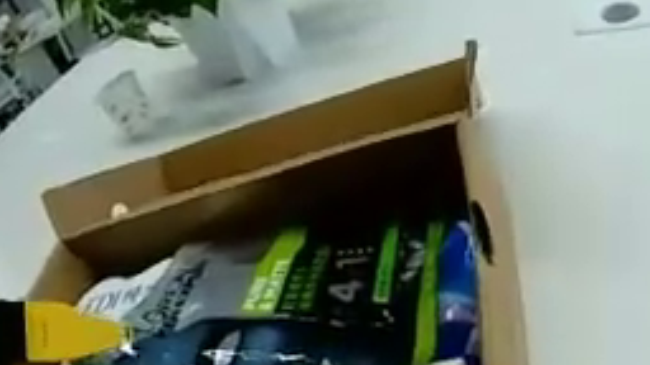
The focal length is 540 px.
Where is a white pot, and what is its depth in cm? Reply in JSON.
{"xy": [234, 44], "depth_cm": 66.3}
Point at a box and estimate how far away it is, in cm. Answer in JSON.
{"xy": [392, 138], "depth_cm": 26.4}
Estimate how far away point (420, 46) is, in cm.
55.8
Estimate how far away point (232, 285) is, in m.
0.26
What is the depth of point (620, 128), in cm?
32.6
